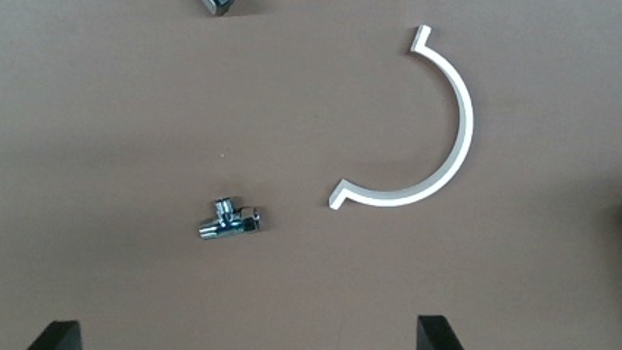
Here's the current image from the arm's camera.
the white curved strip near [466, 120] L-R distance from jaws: 0.176 m right
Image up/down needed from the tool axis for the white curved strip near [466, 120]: Up
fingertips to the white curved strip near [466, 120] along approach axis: 0.371 m
